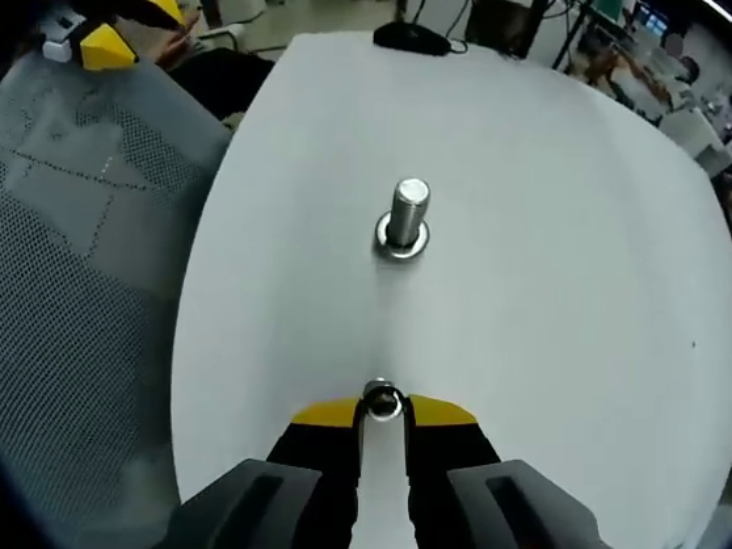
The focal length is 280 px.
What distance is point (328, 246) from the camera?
0.201 metres

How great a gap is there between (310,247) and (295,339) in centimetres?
6.7

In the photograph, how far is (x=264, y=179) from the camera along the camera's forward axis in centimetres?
22.1

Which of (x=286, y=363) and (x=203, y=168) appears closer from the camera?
(x=286, y=363)

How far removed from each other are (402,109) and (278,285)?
0.705 feet

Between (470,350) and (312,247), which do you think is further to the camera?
(312,247)

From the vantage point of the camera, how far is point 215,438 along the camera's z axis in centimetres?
15.4

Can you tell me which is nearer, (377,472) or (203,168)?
(377,472)

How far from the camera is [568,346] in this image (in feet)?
0.588

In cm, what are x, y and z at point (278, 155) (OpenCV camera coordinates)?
(-8.0, -10.9, 23.0)

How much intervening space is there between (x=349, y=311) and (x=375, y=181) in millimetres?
109

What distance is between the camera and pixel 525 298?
0.191 metres

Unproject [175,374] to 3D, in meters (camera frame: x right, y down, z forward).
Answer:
(-0.148, 0.077, 0.167)

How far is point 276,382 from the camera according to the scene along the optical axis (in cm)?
17.0

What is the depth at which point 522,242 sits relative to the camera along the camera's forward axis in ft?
0.677

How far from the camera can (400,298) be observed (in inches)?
7.49

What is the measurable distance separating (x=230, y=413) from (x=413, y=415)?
0.141 metres
